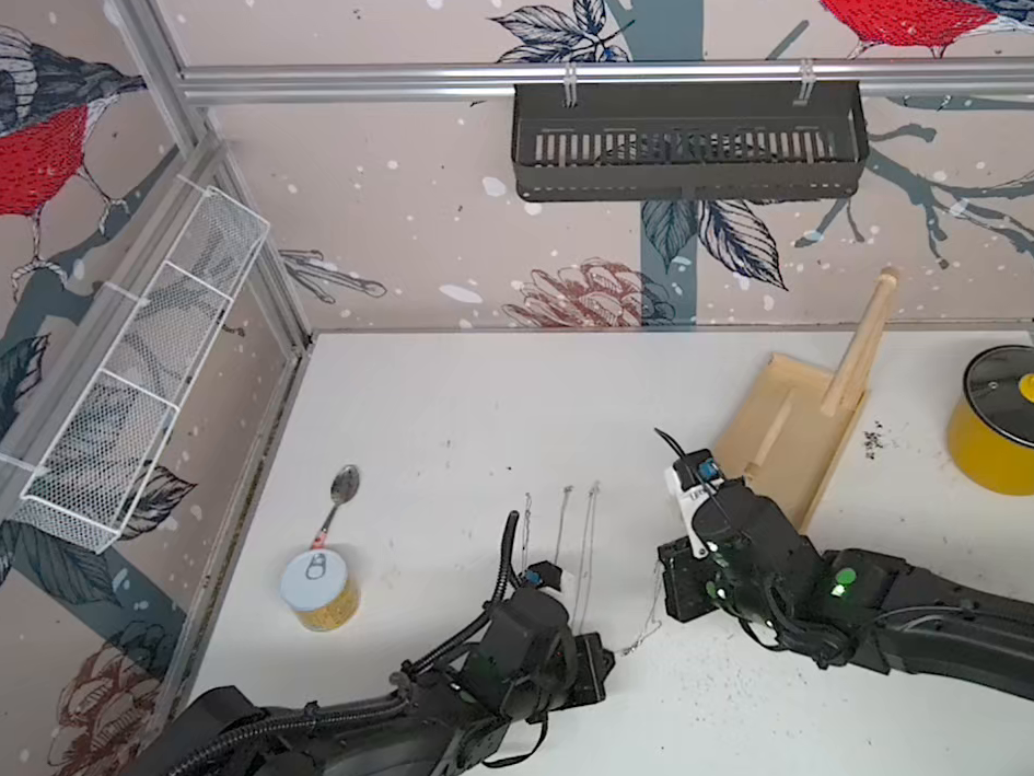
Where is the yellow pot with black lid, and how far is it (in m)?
(1025, 415), 0.971 m
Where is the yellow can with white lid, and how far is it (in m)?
(315, 585), 0.907 m
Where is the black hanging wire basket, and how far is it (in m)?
(614, 139), 0.952 m
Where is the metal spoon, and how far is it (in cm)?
(345, 483), 104.0 cm
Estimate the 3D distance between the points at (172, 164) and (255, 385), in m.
0.345
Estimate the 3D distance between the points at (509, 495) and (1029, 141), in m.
0.821
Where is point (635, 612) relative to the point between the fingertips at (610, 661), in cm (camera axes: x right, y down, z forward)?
2.8, -4.2, 4.9
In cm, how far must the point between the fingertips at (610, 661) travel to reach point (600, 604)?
8.3
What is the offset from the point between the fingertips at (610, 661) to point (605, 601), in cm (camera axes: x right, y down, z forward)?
-0.7, -5.0, 6.6
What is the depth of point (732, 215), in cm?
113.0
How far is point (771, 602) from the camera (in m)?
0.605
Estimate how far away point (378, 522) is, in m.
1.039
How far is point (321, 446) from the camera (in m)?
1.109
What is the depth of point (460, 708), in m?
0.647
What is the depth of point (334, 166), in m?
1.058
